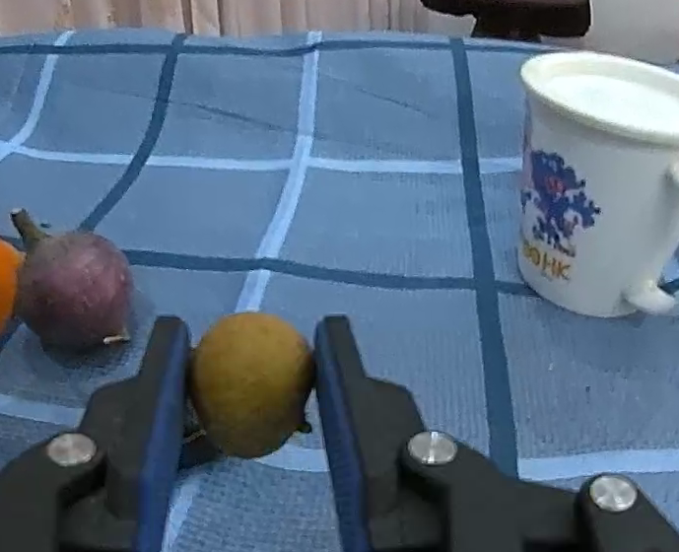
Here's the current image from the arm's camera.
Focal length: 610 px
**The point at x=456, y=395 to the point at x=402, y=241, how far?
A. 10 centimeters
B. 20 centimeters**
A.

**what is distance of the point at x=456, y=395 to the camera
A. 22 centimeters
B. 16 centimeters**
A.

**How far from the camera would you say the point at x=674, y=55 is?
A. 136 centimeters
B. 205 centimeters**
B.

